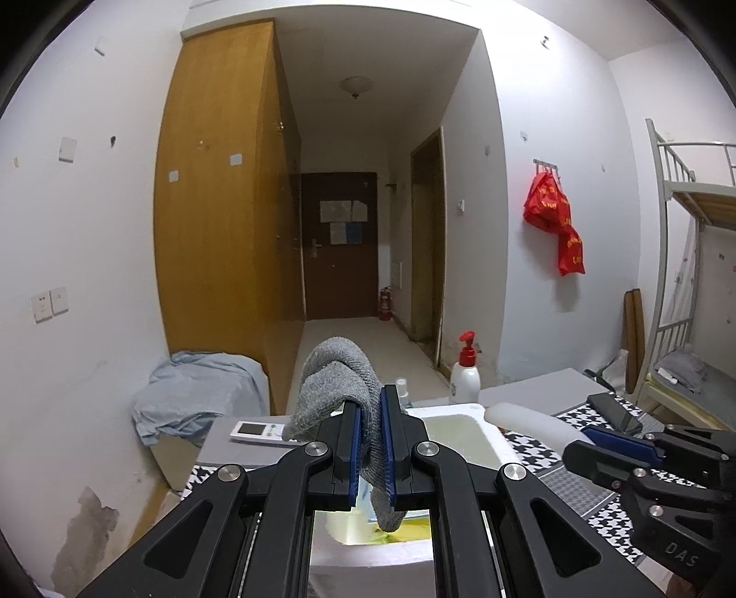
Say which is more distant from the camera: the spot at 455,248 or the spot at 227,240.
The spot at 455,248
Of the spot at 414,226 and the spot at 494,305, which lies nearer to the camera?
The spot at 494,305
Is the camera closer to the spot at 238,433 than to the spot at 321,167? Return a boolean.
True
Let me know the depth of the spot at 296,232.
3.07 m
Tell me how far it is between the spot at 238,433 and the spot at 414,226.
2.69 m
